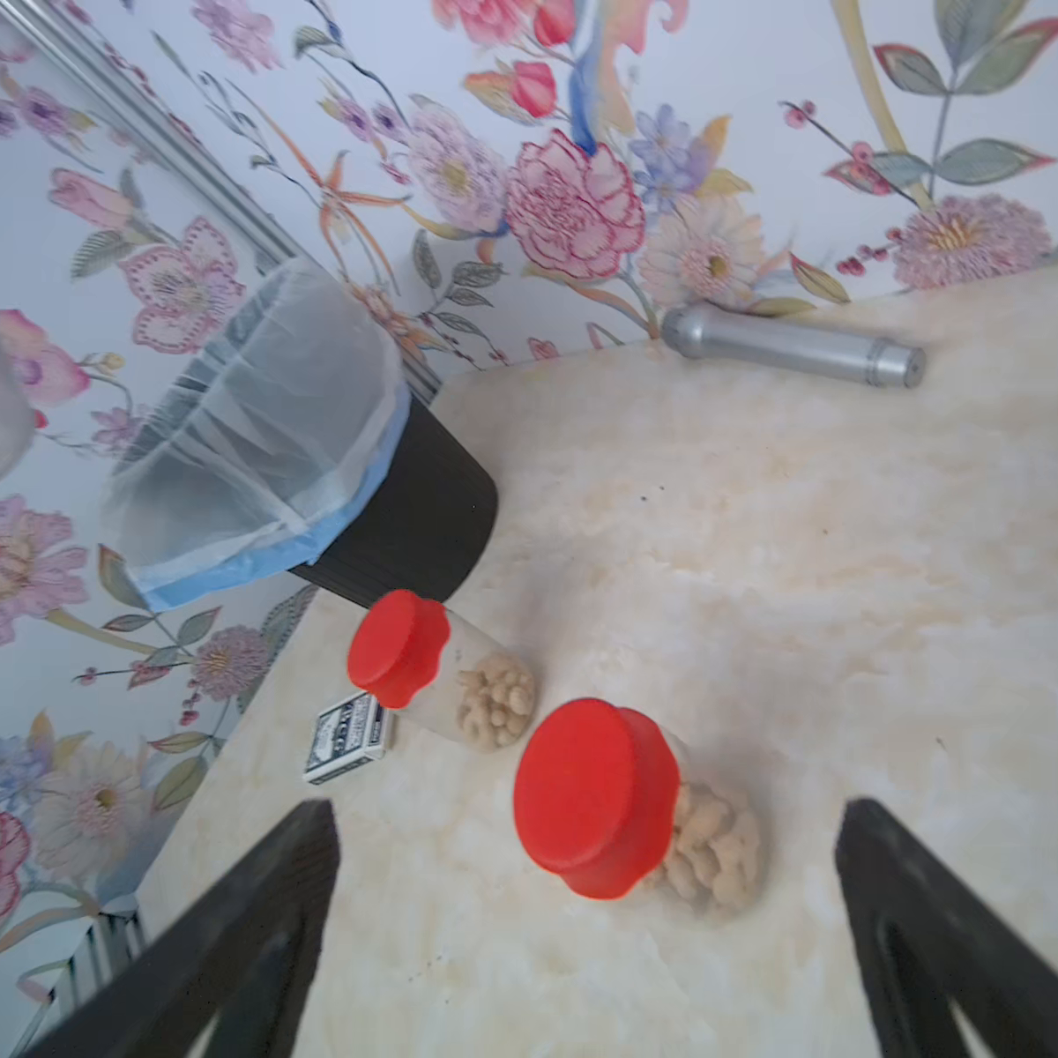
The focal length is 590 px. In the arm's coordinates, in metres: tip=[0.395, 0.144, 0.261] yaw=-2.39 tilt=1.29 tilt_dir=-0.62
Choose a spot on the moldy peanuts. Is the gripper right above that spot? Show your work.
Moldy peanuts: pixel (713, 852)
Going straight down, the gripper lands at: (934, 1015)
Offset right in the image: about -0.073 m
Offset up in the image: about 0.059 m
Image right, in the arm's axes = (cos(yaw), sin(yaw)) = (cos(-2.39), sin(-2.39)) = (-0.731, -0.683)
Image up, in the arm's axes = (-sin(yaw), cos(yaw)) = (0.683, -0.731)
Move = offset right * image right + offset up * image up = -0.073 * (-0.731, -0.683) + 0.059 * (0.683, -0.731) = (0.094, 0.007) m
Target = tip + move = (0.395, 0.144) + (0.094, 0.007) = (0.489, 0.151) m
Length of the move = sqrt(0.094^2 + 0.007^2) = 0.094 m
Lined up (within 0.02 m)? 0.094 >= 0.02, so no
